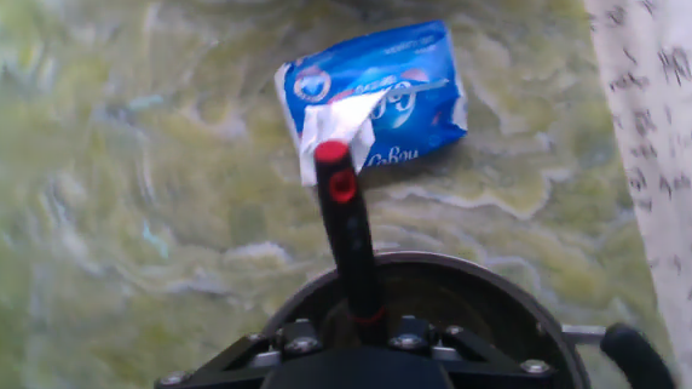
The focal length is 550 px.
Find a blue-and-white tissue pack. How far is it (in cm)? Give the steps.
Location: (370, 95)
Edge pixels: (288, 123), (459, 79)
Apparent span = √((459 − 288)² + (123 − 79)²) = 177 px
True span ≈ 14.2 cm
Depth = focal length × true span / apparent span = 550 × 14.2 / 177 = 44.1 cm
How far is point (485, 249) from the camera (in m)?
0.483
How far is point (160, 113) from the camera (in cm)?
48.4
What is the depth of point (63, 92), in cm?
48.4
